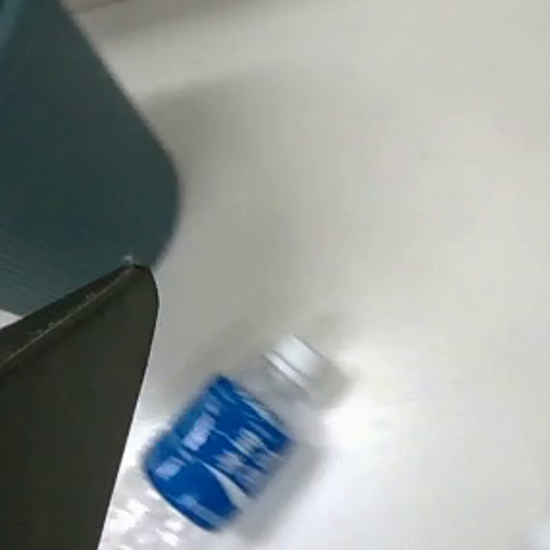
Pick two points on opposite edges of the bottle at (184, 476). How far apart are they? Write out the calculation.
Real size ≈ 6.5 cm
Edge pixels: (148, 444), (235, 520)
Apparent size = √((235 - 148)² + (520 - 444)²) = 116 px
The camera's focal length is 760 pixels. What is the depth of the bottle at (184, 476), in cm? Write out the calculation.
Distance = focal length × real size / apparent size = 760 × 6.5 / 116 = 42.6 cm
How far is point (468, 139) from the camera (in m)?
0.540
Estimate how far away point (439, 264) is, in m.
0.502
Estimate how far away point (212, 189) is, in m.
0.562
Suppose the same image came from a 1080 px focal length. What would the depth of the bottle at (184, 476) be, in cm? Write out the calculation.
Distance = focal length × real size / apparent size = 1080 × 6.5 / 116 = 60.5 cm
